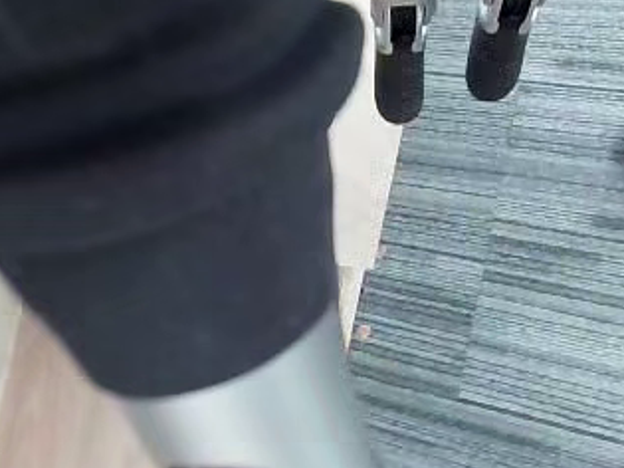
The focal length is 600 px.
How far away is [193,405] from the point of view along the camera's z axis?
0.07 meters

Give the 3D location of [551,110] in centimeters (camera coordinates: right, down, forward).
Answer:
(22.5, -11.6, 56.2)

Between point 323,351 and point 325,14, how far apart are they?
0.05 m

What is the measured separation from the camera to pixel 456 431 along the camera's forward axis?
570mm

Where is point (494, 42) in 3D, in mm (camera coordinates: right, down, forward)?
(52, -55, 172)

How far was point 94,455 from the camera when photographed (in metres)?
0.60

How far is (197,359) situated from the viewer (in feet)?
0.23

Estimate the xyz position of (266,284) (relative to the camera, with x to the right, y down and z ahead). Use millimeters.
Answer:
(-5, 6, 69)

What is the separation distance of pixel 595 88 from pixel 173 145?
1.937 feet

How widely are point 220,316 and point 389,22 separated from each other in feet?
0.29

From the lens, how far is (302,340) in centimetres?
7.8

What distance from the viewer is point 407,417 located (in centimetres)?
58.7

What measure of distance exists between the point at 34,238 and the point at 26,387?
2.202 feet

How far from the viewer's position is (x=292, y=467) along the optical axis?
3.31 inches

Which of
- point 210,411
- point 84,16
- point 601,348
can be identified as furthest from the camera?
point 601,348

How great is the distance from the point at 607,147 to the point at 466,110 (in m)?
0.13

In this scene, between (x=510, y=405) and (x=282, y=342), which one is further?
(x=510, y=405)

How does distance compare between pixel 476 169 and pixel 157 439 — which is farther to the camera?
pixel 476 169

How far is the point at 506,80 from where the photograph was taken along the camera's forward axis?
0.19m

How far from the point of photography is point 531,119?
0.57 metres

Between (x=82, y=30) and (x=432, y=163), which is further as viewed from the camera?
(x=432, y=163)

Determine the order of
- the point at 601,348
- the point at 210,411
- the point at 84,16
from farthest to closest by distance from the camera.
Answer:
the point at 601,348 > the point at 210,411 > the point at 84,16
